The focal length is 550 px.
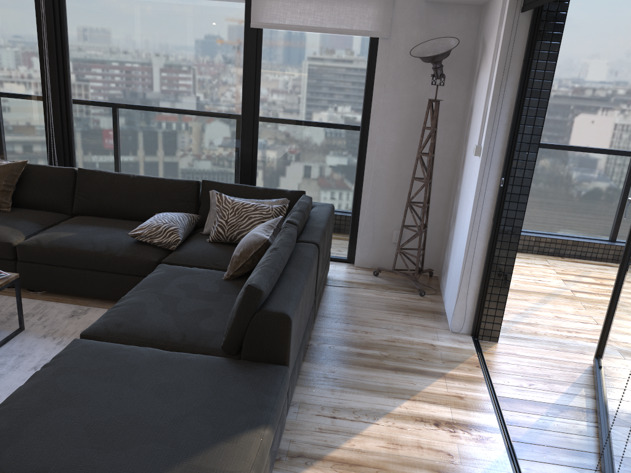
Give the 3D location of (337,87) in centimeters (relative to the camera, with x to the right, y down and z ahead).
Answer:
(17, -122, 421)

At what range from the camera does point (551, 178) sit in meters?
5.21

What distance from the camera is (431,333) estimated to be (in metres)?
3.52

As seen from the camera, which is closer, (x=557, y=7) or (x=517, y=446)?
(x=517, y=446)

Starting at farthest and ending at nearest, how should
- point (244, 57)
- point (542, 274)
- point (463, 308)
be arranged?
point (542, 274), point (244, 57), point (463, 308)

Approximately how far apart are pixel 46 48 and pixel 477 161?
345 cm

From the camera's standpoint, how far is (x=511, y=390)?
3022 millimetres

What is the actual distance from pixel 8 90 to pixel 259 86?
2138 mm

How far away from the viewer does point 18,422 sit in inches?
72.8

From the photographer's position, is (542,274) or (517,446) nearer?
(517,446)

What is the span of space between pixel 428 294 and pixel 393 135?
1.24 m

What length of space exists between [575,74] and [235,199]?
3861cm

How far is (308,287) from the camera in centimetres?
287

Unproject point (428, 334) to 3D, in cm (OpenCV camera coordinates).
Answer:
(72, 58, 350)

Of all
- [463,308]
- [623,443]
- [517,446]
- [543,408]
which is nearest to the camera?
[623,443]

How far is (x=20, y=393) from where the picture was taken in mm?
2028

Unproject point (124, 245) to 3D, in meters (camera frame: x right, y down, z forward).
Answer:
(-1.24, 0.00, 3.54)

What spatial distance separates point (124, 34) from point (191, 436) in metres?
3.52

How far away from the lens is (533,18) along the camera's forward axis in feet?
9.52

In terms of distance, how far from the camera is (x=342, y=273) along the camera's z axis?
172 inches

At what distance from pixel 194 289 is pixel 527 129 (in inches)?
81.8

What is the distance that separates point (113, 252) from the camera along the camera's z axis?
346 cm
